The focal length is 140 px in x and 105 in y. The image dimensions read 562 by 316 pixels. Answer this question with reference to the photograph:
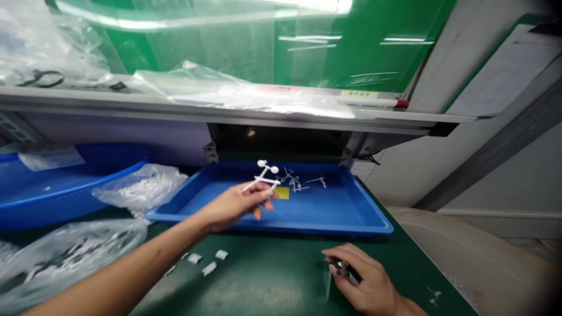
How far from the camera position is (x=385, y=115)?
10.70 inches

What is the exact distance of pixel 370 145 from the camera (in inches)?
21.31

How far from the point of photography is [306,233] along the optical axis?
0.359m

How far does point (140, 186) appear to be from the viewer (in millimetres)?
383

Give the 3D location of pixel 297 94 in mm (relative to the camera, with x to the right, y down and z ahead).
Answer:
(30, -222, 366)

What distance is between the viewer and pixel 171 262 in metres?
0.196

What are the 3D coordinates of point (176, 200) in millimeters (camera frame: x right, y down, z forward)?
(-299, 152, 378)

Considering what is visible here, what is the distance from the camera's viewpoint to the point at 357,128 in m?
0.281

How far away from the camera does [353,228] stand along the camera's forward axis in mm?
326

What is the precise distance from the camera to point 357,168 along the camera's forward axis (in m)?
0.569

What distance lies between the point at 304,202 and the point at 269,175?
208 mm

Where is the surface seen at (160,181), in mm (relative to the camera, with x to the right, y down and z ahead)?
(-304, 76, 335)

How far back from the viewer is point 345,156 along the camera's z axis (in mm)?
495
